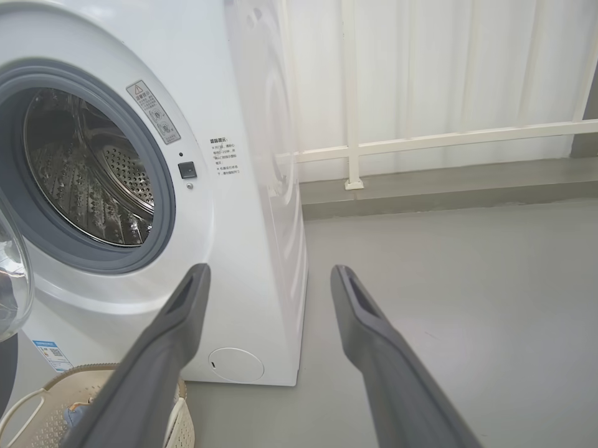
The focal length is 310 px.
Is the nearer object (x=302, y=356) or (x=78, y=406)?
(x=78, y=406)

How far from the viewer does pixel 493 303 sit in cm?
77.3

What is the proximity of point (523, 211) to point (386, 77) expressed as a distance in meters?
0.687

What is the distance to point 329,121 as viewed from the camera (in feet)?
4.375

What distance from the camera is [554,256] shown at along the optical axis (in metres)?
0.909

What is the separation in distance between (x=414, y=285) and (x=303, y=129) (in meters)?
0.807

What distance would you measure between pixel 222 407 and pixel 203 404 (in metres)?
0.043

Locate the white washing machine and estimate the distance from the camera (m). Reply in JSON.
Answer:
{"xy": [250, 236], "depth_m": 0.429}

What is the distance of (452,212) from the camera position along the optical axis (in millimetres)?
1210

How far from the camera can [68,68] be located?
361 mm

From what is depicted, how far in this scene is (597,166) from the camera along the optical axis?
4.114 feet

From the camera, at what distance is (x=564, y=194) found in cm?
117.2

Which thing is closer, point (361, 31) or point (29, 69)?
point (29, 69)

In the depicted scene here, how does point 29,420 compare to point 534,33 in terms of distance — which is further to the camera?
point 534,33

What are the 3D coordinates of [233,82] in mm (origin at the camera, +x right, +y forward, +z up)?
(-74, 342, 156)

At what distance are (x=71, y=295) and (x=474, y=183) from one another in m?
1.335

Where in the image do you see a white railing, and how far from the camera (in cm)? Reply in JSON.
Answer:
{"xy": [454, 134], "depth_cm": 127.4}

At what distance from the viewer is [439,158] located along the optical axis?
1.418m

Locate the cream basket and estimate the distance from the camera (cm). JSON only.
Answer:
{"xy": [50, 411], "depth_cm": 47.5}

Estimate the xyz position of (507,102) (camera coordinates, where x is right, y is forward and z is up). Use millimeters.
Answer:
(748, 1223, 436)
